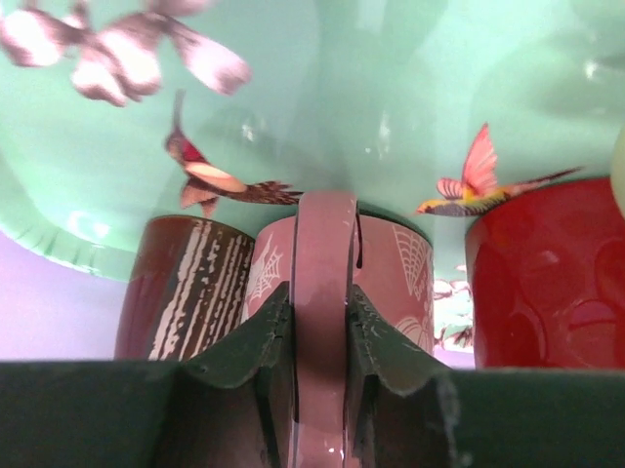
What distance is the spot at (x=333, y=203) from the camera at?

around 13.3 centimetres

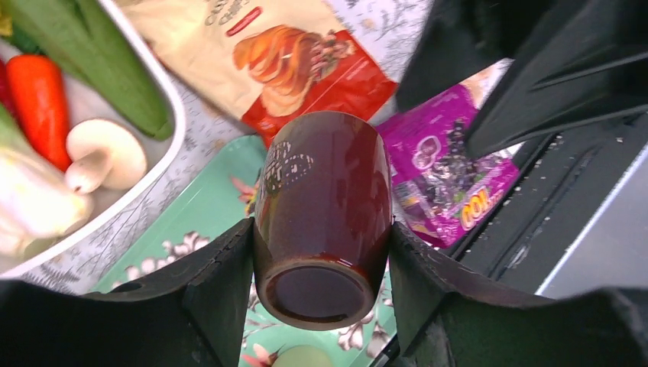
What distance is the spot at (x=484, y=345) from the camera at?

around 5.7 centimetres

